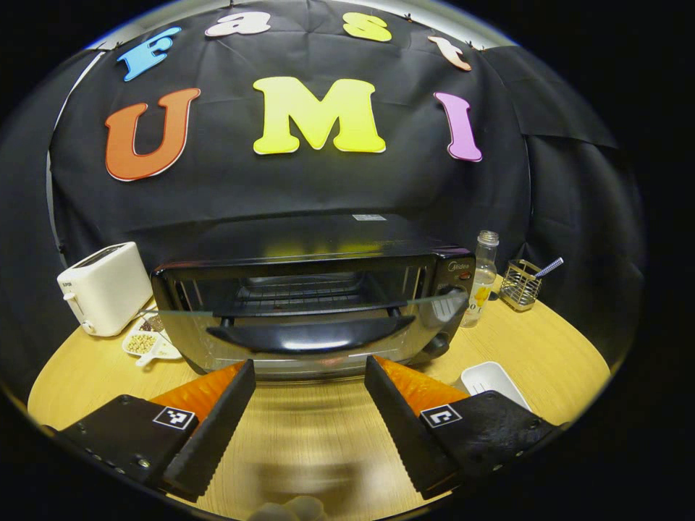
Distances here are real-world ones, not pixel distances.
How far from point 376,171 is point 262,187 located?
0.898ft

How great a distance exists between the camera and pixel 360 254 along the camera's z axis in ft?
0.619

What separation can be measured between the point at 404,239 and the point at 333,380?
0.207 metres

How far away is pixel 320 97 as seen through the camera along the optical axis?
0.437m

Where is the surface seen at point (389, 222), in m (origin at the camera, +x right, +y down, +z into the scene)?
(0.061, -0.061, 0.322)

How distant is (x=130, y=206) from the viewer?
36.6 cm

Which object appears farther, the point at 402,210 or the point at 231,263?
the point at 402,210

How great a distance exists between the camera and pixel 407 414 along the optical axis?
0.077m

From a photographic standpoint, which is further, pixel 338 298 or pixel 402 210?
pixel 402 210

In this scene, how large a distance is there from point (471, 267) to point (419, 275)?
0.055 meters

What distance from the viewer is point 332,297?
0.363 metres

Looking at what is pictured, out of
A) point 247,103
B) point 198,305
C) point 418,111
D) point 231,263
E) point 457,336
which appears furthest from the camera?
point 418,111

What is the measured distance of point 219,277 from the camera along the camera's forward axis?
0.538ft

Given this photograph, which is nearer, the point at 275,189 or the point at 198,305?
the point at 198,305

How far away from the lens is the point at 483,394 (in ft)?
0.250

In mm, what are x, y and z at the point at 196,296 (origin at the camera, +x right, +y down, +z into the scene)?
(-156, 42, 201)

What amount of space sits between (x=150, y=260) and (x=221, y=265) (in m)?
0.462

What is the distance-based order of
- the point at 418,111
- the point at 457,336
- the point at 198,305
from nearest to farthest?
the point at 198,305 → the point at 457,336 → the point at 418,111

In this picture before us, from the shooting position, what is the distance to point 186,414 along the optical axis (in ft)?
0.177

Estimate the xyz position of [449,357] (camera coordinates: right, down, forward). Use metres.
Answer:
(0.155, 0.156, 0.286)

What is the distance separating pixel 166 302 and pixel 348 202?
450mm

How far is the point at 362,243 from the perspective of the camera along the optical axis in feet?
0.712

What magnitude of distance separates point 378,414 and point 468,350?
18.0 cm
